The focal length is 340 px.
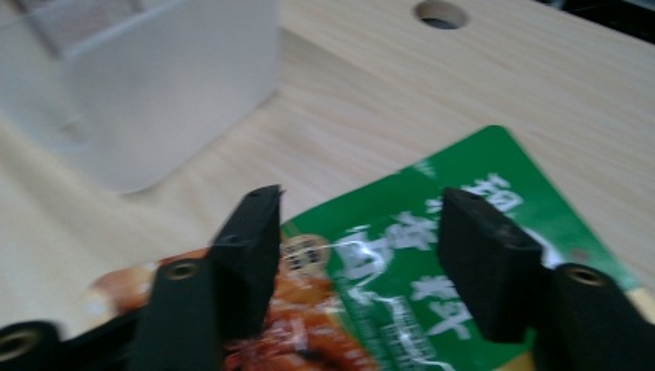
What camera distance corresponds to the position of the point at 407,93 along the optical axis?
0.799ft

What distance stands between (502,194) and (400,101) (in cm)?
9.4

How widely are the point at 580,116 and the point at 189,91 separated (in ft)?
0.847

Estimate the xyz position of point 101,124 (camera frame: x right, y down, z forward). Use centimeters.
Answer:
(-9.2, -2.5, 13.6)

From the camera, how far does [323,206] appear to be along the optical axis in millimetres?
179

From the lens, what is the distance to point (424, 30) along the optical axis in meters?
0.290

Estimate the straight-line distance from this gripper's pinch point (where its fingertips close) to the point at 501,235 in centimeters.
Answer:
4.9

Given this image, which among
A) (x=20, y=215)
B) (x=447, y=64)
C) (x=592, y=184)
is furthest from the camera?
(x=447, y=64)

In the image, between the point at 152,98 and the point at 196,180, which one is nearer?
the point at 152,98

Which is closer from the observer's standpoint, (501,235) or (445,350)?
(501,235)

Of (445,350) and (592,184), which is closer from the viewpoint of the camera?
(445,350)

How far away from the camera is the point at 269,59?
0.205 m

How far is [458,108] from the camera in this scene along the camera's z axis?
237 millimetres

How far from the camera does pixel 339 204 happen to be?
18.0 centimetres

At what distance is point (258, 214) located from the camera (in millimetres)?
83

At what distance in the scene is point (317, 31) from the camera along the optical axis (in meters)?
0.282

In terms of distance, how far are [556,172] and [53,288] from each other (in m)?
0.284

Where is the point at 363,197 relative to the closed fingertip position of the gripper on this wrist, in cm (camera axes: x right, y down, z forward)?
(1.1, 0.0, 7.1)

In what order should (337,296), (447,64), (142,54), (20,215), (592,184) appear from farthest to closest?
1. (447,64)
2. (592,184)
3. (20,215)
4. (337,296)
5. (142,54)

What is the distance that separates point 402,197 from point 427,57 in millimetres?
142

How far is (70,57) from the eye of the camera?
110 millimetres

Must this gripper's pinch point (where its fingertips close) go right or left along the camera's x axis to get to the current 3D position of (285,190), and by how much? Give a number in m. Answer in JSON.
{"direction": "left", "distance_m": 0.033}

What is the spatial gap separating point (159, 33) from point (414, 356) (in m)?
0.169

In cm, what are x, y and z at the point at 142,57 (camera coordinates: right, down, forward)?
(-7.4, -5.1, 13.3)

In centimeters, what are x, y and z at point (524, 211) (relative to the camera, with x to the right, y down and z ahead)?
(10.8, 1.4, 18.3)

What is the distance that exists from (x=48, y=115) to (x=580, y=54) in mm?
389

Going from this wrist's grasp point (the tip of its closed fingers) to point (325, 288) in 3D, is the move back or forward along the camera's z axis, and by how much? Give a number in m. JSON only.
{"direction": "forward", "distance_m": 0.042}
